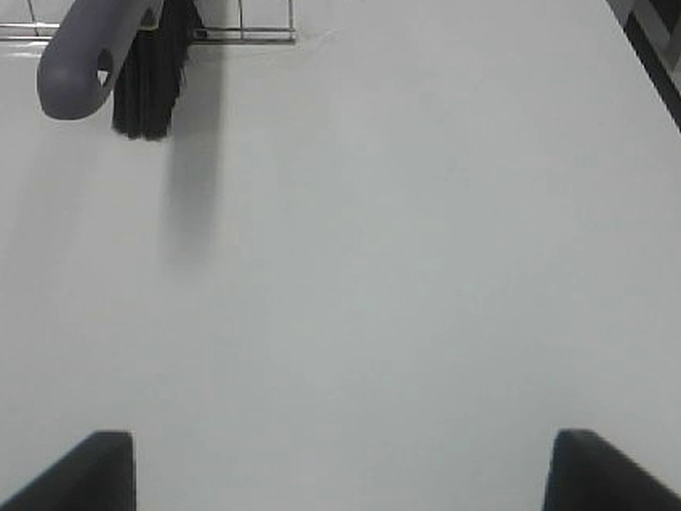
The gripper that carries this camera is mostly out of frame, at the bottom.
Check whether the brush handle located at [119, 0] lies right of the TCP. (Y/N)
N

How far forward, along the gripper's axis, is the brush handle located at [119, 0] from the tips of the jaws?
About 26.8 cm along the axis.

